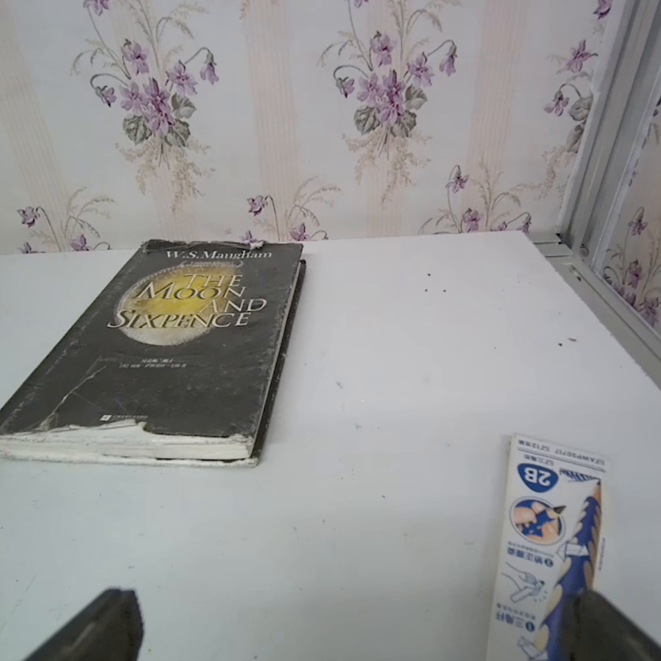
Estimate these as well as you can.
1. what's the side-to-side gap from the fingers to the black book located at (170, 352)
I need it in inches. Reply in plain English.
Close to 4.4 inches left.
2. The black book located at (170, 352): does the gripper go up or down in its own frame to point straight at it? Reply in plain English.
Shift down.
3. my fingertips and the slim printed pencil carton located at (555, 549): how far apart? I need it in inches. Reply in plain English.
Around 5.2 inches, I'd say.
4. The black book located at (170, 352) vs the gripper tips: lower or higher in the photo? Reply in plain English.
The black book located at (170, 352) is higher in the photo.
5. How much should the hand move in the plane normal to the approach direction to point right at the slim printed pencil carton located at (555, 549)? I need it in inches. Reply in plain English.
Move 3.5 inches right and 2.5 inches down.
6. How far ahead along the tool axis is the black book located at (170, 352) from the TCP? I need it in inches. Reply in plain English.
Roughly 7.7 inches.
